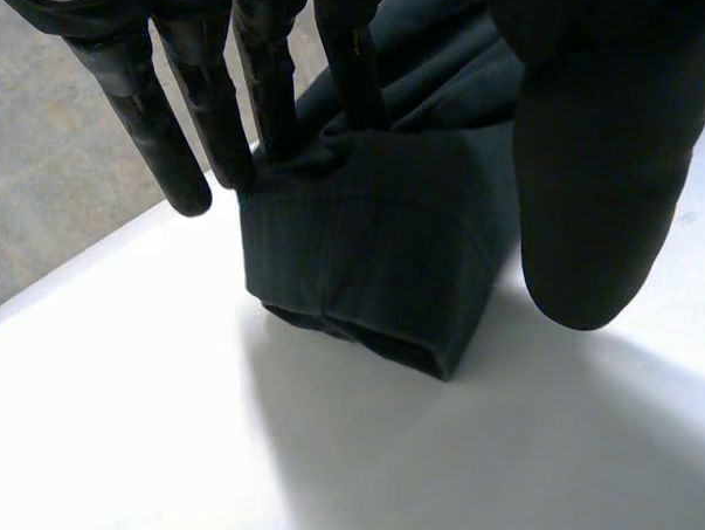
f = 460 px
Question: Is pixel column 311, row 57 further back in the scene than pixel column 76, row 75? Reply YES or NO.
Answer: YES

Question: What's the as-the-crow-flies distance from pixel column 4, row 279 to pixel column 81, row 121?
Answer: 23.9 cm

Question: Estimate how far from the lens pixel column 4, row 279 is.
Answer: 61.0 cm

Question: How far back from the lens is pixel column 81, row 121?
Answer: 58.3 cm

Question: What's the camera's distance to pixel column 0, row 233?
Answer: 59.2 cm

Question: distance pixel column 39, row 156 and pixel column 0, row 233
Answer: 11.6 cm

Question: How far is pixel column 1, row 100 from me, looking through this camera?
Answer: 54.9 cm

Question: Let me know whether pixel column 39, row 156 is farther from the camera than 40 cm. Reply YES or NO.
Answer: YES

